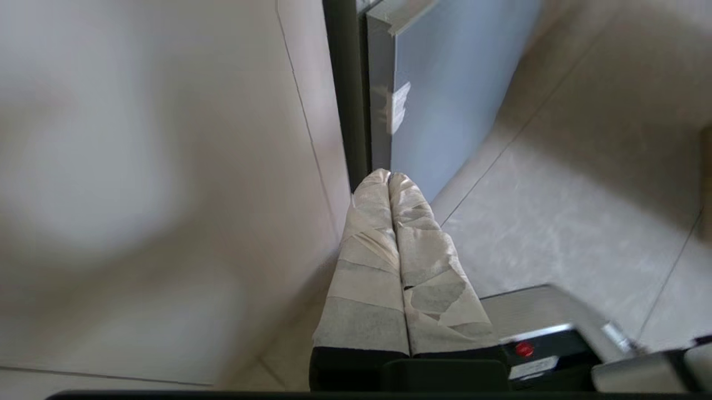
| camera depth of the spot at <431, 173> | 969mm. |
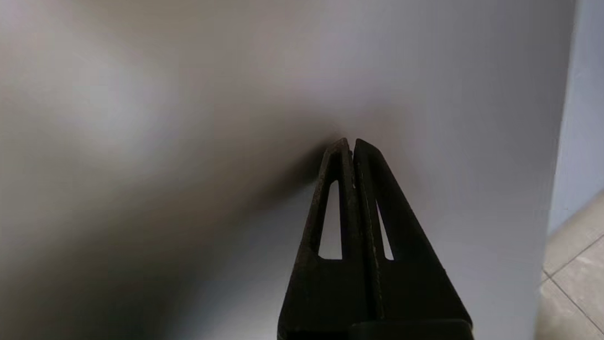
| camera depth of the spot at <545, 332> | 917mm. |
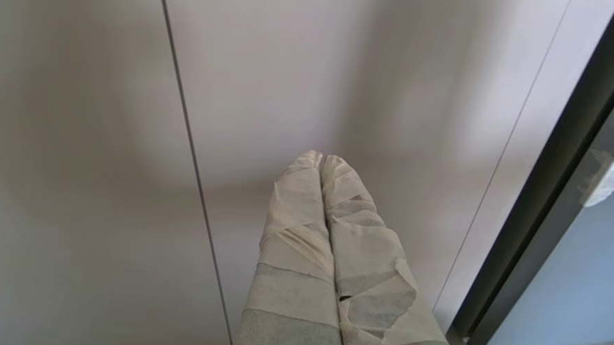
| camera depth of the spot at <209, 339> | 976mm. |
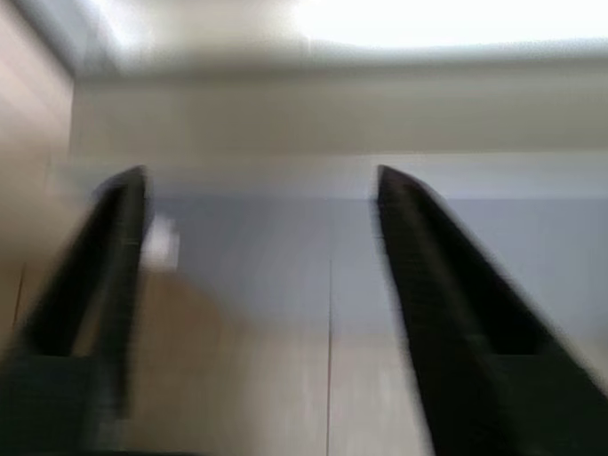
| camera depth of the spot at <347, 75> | 307mm. |
